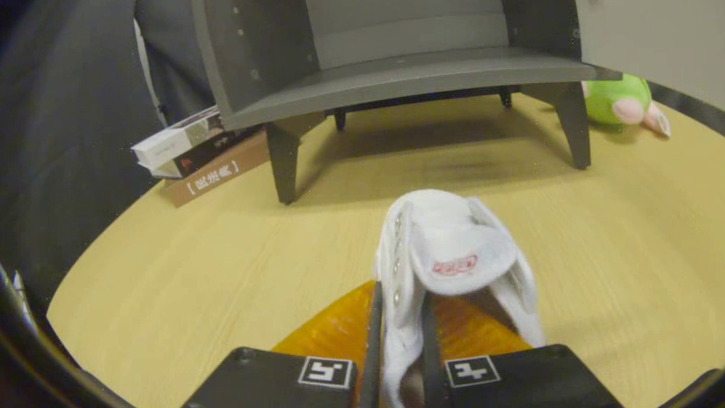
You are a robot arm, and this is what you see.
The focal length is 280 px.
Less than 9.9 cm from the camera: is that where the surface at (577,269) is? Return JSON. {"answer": false}
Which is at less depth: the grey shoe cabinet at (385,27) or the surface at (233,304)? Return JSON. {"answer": "surface at (233,304)"}
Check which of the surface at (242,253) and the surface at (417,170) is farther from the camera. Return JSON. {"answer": "surface at (417,170)"}
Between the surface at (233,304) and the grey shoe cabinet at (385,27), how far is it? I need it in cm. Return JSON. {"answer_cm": 48.5}
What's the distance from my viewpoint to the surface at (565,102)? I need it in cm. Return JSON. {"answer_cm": 22.2}
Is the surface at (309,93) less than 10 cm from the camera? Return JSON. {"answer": false}
